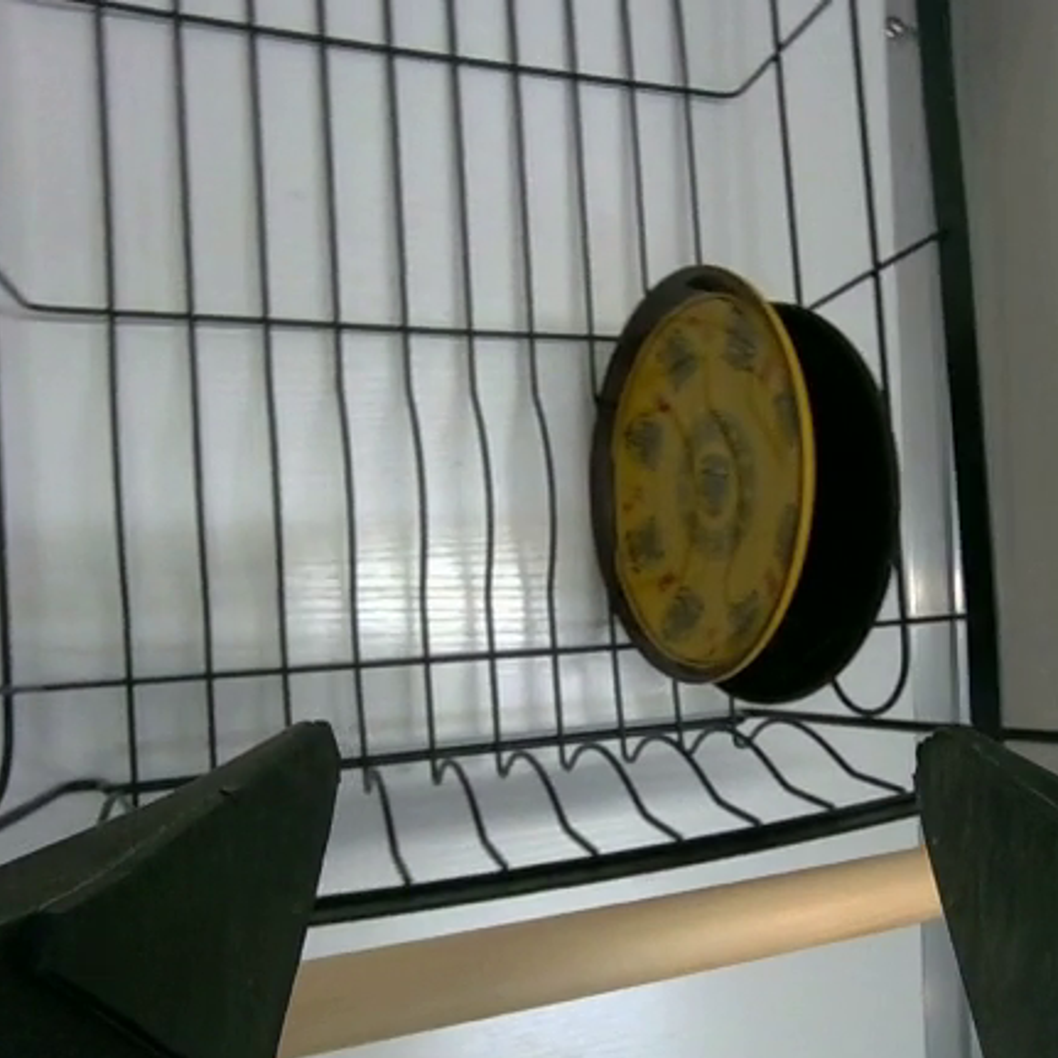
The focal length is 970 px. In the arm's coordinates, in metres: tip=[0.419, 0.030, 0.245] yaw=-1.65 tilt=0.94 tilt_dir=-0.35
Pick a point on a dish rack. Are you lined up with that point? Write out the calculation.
Dish rack: pixel (241, 295)
Where the gripper would land, going straight down: (406, 678)
Gap right in the picture ≈ -0.064 m
Gap up in the picture ≈ 0.148 m
Picture right, in the arm's axes = (cos(yaw), sin(yaw)) = (cos(-1.65), sin(-1.65)) = (-0.079, -0.997)
Picture up, in the arm's axes = (-sin(yaw), cos(yaw)) = (0.997, -0.079)
Move = gap right × picture right + gap up × picture up = -0.064 × (-0.079, -0.997) + 0.148 × (0.997, -0.079) = (0.153, 0.052) m
Target = tip + move = (0.419, 0.030) + (0.153, 0.052) = (0.572, 0.082) m
Length of the move = √(0.153² + 0.052²) = 0.162 m
Lined up (within 0.02 m)? 0.162 ≥ 0.02, so no
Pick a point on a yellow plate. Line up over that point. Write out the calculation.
Yellow plate: pixel (705, 460)
Where the gripper would land, going straight down: (406, 678)
Gap right in the picture ≈ 0.101 m
Gap up in the picture ≈ 0.082 m
Picture right, in the arm's axes = (cos(yaw), sin(yaw)) = (cos(-1.65), sin(-1.65)) = (-0.079, -0.997)
Picture up, in the arm's axes = (-sin(yaw), cos(yaw)) = (0.997, -0.079)
Move = gap right × picture right + gap up × picture up = 0.101 × (-0.079, -0.997) + 0.082 × (0.997, -0.079) = (0.074, -0.107) m
Target = tip + move = (0.419, 0.030) + (0.074, -0.107) = (0.493, -0.077) m
Length of the move = √(0.074² + (-0.107)²) = 0.130 m
Already lined up (within 0.02 m)? 0.130 ≥ 0.02, so no
